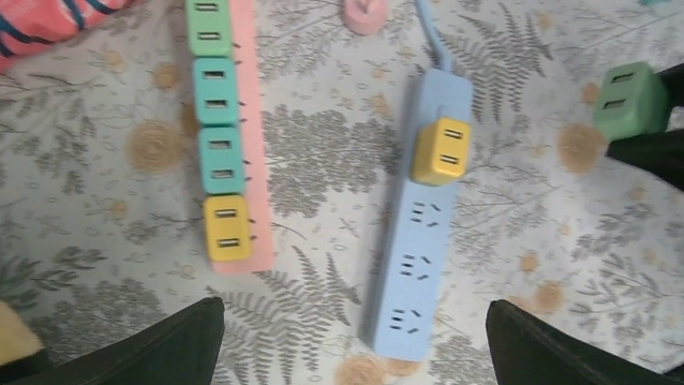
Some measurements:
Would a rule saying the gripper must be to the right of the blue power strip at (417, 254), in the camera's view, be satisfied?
No.
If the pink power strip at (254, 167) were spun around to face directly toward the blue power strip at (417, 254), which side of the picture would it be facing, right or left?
Right.
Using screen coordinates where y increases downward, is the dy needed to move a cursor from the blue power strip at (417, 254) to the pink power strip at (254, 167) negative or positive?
Negative.
